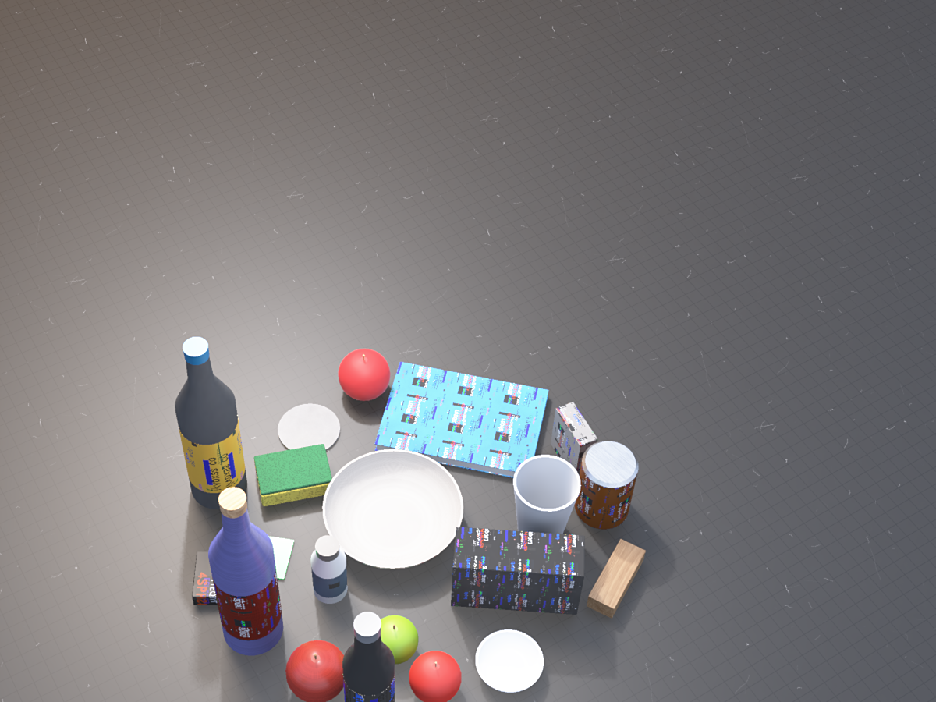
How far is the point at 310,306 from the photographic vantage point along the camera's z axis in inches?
85.78

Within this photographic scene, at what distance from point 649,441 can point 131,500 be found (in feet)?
2.359

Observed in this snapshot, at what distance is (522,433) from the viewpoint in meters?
2.027

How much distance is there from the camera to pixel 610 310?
2.198m

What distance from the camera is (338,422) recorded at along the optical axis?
2042 mm

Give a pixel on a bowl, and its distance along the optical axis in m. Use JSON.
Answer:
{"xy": [509, 661], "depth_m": 1.821}

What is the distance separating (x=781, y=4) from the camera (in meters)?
2.682

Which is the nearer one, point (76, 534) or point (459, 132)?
point (76, 534)

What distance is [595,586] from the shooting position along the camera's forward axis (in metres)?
1.868

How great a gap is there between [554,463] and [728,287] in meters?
0.513

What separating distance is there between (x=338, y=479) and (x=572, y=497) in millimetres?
314

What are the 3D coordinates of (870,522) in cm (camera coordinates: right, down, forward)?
(54.9, 23.3, 197.6)

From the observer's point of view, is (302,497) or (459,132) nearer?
(302,497)

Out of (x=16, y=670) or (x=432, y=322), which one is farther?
(x=432, y=322)

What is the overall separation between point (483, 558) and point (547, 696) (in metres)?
0.188

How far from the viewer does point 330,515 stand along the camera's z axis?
1916mm

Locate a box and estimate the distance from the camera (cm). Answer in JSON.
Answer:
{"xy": [517, 570], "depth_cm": 179.5}

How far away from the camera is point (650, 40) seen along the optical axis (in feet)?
8.532

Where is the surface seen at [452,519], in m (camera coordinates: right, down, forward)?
(-0.021, 0.223, 1.926)
